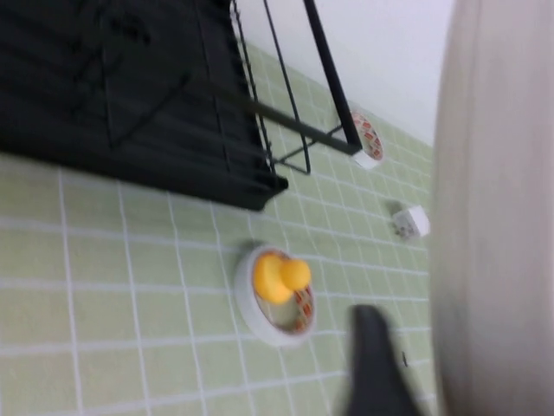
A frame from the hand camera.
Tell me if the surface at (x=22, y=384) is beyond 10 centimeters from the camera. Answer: yes
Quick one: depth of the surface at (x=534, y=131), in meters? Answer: Roughly 0.087 meters.
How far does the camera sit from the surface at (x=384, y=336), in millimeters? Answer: 96 millimeters or so.
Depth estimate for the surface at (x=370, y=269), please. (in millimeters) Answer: I'd estimate 666 millimeters.
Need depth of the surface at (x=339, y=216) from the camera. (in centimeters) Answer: 67.6 centimeters from the camera.
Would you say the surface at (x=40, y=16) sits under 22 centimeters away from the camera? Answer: no
